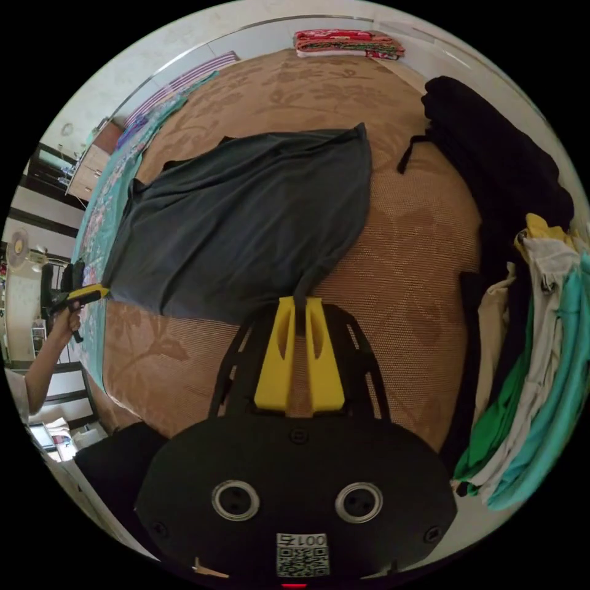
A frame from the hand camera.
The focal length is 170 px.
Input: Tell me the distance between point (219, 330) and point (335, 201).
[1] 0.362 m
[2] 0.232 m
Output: 2
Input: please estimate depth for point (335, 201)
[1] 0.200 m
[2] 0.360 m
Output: 1
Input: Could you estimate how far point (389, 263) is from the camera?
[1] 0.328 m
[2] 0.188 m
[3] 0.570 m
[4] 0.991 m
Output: 2
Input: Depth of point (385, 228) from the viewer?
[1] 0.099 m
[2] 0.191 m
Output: 2
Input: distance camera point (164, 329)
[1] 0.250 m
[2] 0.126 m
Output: 1
